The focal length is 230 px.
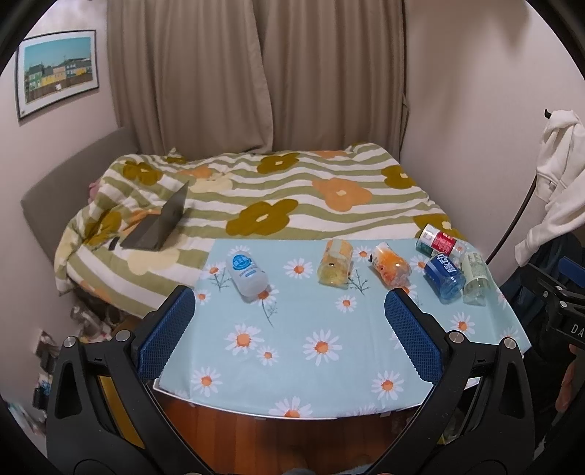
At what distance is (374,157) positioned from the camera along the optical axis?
135.0cm

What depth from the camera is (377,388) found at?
0.26 metres

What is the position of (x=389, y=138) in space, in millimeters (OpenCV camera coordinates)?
(752, -649, 1516)

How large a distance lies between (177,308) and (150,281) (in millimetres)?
804

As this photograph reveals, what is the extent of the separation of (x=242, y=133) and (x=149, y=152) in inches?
32.42

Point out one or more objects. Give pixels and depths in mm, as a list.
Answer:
- orange bottle (390, 269): 401 mm
- worktop (366, 329): 352 mm
- red bottle (437, 241): 446 mm
- white bottle (249, 274): 393 mm
- yellow bottle (335, 268): 405 mm

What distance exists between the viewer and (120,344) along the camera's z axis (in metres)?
0.06

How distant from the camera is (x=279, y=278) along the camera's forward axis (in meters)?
0.46

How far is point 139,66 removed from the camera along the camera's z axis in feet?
3.47

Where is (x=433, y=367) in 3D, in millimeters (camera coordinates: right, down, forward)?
(54, 55, 60)

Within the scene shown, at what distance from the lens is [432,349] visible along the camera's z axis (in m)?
0.06

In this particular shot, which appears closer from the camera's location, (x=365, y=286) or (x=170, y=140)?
(x=365, y=286)

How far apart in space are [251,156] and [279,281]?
1.19 meters

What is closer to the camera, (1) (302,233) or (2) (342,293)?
(2) (342,293)

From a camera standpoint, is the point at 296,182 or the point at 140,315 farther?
the point at 296,182

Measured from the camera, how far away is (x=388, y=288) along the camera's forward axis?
0.42 m

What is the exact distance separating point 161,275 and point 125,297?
0.23 metres

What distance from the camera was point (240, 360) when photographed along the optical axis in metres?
0.32
